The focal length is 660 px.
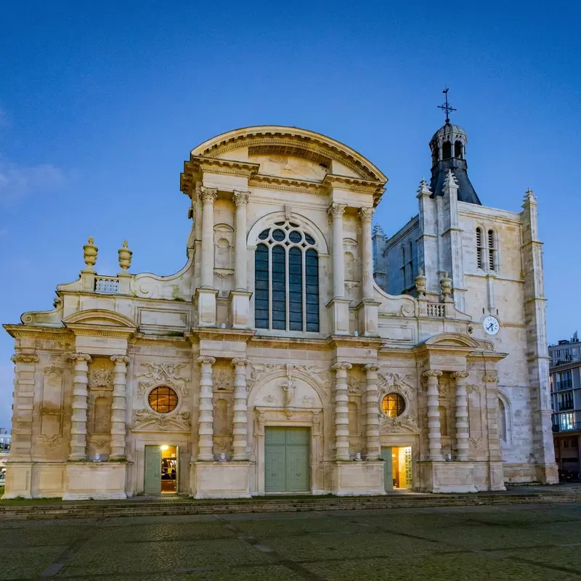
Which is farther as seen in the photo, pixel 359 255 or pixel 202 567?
pixel 359 255

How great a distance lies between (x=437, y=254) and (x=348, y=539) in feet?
98.3

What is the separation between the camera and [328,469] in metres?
28.5

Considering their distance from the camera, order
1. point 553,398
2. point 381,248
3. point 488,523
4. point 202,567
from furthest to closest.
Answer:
point 553,398 → point 381,248 → point 488,523 → point 202,567

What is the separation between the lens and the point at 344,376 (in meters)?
28.6

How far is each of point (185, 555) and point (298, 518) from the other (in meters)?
7.87

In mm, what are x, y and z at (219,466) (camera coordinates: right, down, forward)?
(-2801, 6967, 26125)

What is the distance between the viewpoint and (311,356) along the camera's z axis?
29266 mm

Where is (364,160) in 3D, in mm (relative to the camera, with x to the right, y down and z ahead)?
(3529, -6146, 31312)

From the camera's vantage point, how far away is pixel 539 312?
4219 centimetres

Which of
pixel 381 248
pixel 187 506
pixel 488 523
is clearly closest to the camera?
pixel 488 523

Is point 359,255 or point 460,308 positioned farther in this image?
point 460,308

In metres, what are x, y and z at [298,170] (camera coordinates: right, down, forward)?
(0.40, -5.73, 31.50)

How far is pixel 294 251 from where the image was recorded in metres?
30.9

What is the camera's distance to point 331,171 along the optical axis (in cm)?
3127

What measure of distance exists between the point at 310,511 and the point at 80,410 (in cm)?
970

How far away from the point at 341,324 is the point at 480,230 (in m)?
18.2

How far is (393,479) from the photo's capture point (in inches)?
1244

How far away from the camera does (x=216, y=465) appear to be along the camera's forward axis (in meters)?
26.1

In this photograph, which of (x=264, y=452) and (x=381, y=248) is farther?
(x=381, y=248)

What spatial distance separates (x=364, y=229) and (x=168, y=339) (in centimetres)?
1048

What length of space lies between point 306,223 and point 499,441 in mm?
13763

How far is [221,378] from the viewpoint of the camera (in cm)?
2777
